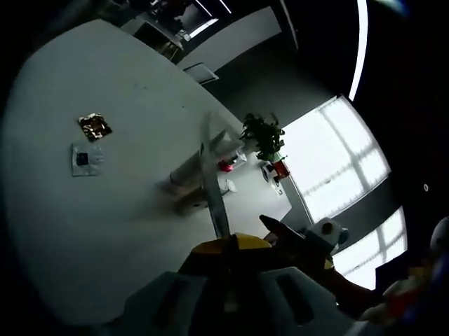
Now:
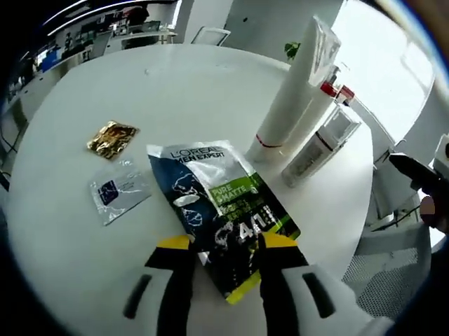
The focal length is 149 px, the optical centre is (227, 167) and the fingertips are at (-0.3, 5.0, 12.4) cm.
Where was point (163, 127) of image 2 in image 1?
[125, 139]
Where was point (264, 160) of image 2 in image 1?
[169, 190]
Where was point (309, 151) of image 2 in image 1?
[192, 196]
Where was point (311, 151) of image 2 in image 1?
[193, 196]
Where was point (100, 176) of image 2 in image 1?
[80, 145]
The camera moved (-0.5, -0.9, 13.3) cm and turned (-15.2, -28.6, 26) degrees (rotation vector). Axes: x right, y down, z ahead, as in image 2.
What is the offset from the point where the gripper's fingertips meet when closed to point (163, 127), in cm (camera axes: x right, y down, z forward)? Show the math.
Match in image 1: (125, 139)
Lens distortion: too large to triangulate
Depth by eye ≈ 19.4 cm
Right of the camera ≈ -9.3 cm
Down from the camera ≈ -5.7 cm
Offset = (right, down, depth) - fingertips = (-9.3, -5.7, 19.4) - (-0.3, 5.0, 12.4) = (-9.0, -10.7, 7.0) cm
Would closing now pinch that exact spot? no
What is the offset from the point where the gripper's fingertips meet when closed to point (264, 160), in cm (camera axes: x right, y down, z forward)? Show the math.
Match in image 1: (169, 190)
Lens distortion: too large to triangulate
Depth by eye ≈ 19.1 cm
Right of the camera ≈ 4.9 cm
Down from the camera ≈ -0.9 cm
Offset = (right, down, depth) - fingertips = (4.9, -0.9, 19.1) - (-0.3, 5.0, 12.4) = (5.2, -5.9, 6.7) cm
Would closing now pinch that exact spot? no
